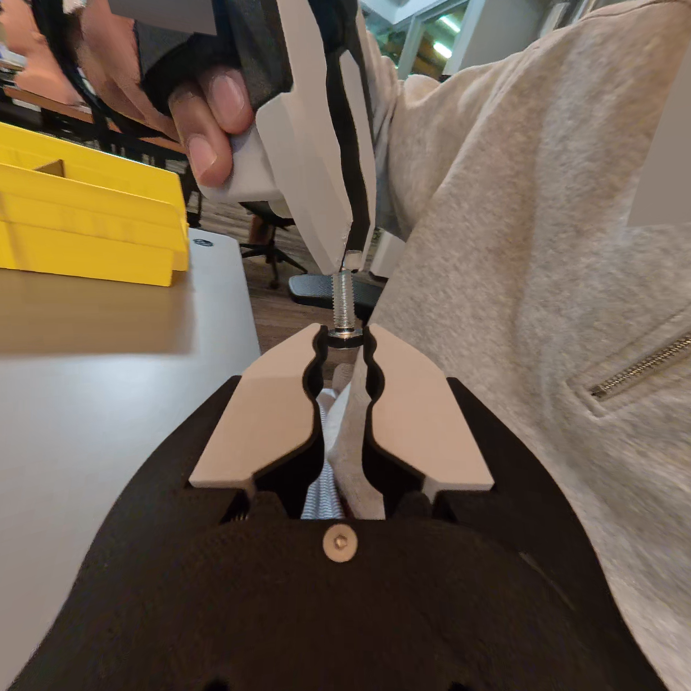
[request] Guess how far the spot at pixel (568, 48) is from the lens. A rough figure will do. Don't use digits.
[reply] twenty centimetres
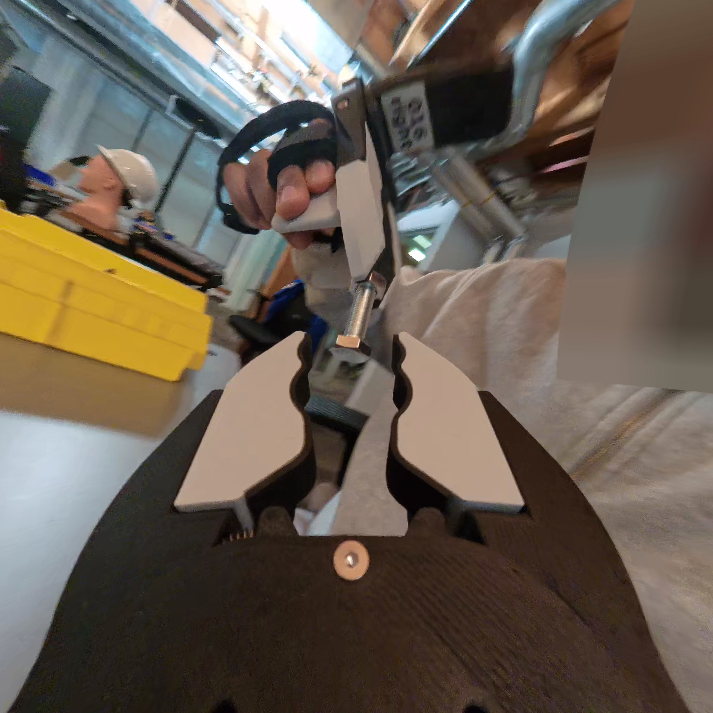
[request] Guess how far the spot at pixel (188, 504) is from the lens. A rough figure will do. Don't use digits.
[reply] six centimetres
